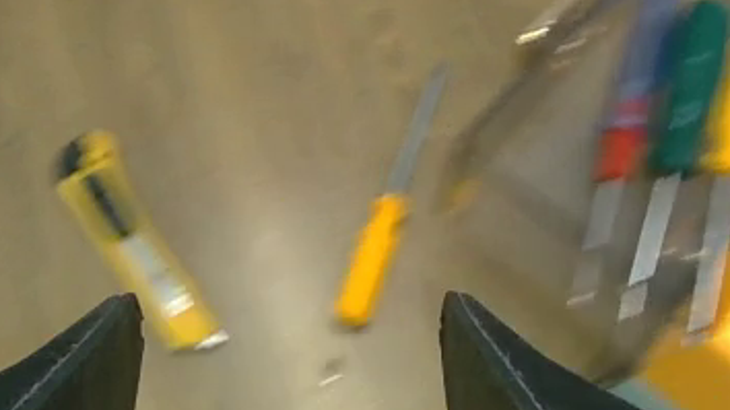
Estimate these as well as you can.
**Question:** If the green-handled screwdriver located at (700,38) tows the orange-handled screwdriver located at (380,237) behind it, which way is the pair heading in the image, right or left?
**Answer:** right

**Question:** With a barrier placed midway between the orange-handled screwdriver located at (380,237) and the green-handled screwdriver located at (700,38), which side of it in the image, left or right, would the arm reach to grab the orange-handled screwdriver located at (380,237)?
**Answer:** left

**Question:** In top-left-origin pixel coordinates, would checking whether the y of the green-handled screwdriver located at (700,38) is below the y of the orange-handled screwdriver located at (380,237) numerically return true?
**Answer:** yes

